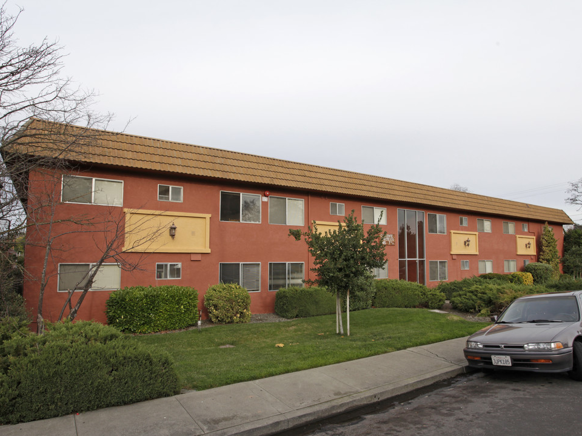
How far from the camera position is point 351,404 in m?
5.62

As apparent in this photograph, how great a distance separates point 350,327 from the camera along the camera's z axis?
11.5 m

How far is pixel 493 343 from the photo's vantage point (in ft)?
21.8

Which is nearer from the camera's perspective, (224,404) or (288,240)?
(224,404)

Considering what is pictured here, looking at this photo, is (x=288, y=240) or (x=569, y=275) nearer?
(x=288, y=240)

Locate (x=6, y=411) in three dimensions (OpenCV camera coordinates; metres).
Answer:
(-3.47, 2.36, 4.71)

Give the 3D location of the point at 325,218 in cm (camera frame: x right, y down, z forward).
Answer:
(153, 4, 1734)

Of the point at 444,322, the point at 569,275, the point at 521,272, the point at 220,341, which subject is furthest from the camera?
the point at 569,275

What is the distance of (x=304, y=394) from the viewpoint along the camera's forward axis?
577cm

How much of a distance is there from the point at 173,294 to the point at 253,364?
5.50 metres

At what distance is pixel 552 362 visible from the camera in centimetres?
612

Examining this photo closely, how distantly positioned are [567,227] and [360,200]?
164ft

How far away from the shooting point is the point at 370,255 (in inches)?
390

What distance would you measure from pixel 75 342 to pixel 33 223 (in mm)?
3723

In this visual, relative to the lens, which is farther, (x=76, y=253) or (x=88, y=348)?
(x=76, y=253)

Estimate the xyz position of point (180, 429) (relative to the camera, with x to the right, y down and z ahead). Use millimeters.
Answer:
(-1299, 2479, 4581)

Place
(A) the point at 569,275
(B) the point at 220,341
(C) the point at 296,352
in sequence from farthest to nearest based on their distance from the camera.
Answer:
(A) the point at 569,275 → (B) the point at 220,341 → (C) the point at 296,352

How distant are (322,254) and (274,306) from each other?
571 centimetres

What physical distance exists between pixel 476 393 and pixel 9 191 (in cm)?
940

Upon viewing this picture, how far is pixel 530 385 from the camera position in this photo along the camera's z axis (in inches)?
251

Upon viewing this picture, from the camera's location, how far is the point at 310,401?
5507mm

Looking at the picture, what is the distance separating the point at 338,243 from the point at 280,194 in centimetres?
652

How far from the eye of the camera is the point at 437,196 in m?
22.6
